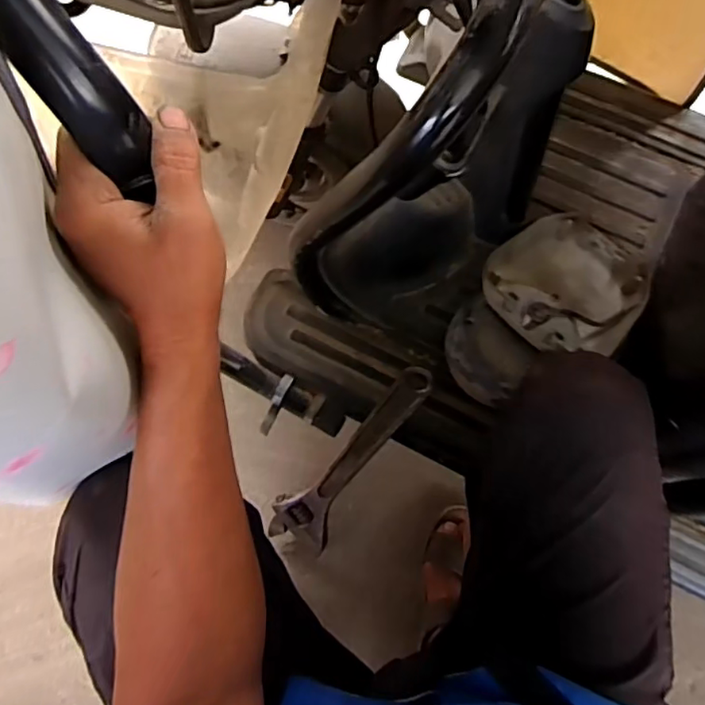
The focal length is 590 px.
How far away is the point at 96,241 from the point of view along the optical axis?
28.6 cm

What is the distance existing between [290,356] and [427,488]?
288 millimetres

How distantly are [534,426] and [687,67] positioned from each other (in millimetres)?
590

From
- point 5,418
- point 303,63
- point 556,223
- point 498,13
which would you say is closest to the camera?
point 5,418

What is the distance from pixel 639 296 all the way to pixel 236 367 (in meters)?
0.458

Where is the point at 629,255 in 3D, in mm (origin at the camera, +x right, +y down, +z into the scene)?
(329, -116, 700)

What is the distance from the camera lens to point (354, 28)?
468mm

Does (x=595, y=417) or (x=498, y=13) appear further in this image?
(x=595, y=417)

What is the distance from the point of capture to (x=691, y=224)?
693 millimetres

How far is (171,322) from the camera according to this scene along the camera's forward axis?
312 millimetres

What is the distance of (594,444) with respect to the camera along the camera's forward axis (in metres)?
0.457

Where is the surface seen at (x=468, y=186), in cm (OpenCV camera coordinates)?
(12.3, -17.7, 62.8)

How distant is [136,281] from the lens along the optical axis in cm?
30.1

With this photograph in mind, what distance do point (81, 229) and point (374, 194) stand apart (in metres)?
0.261

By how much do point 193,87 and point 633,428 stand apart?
16.60 inches

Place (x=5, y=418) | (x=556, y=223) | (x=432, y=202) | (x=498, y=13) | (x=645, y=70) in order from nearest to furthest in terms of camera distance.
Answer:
1. (x=5, y=418)
2. (x=498, y=13)
3. (x=432, y=202)
4. (x=556, y=223)
5. (x=645, y=70)

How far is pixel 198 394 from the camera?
1.073 ft

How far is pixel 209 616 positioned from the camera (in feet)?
1.102

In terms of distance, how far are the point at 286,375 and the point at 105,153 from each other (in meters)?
0.403

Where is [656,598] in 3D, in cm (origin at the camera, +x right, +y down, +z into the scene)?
(24.7, 19.9, 47.7)

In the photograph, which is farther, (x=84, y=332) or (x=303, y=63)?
(x=303, y=63)

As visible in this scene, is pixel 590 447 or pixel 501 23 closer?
pixel 501 23

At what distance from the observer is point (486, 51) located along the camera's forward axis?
1.314 feet
